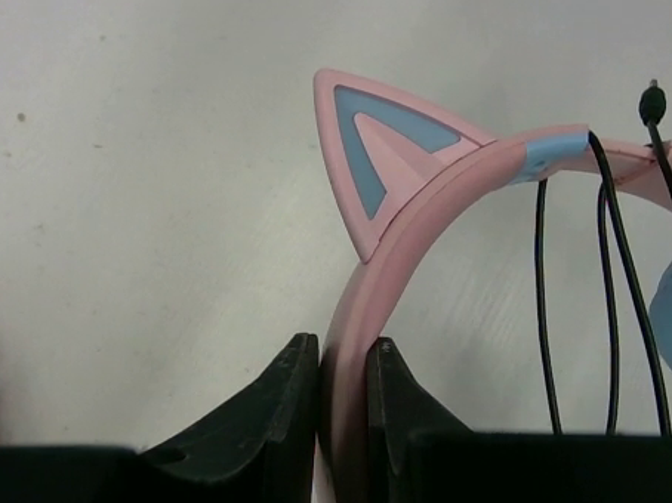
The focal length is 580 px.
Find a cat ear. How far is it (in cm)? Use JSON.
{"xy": [388, 141], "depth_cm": 14.7}
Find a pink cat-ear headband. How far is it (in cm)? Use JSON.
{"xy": [409, 166], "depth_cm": 14.6}
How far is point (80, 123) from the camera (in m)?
0.338
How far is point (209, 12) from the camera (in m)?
0.367
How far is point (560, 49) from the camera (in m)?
0.413
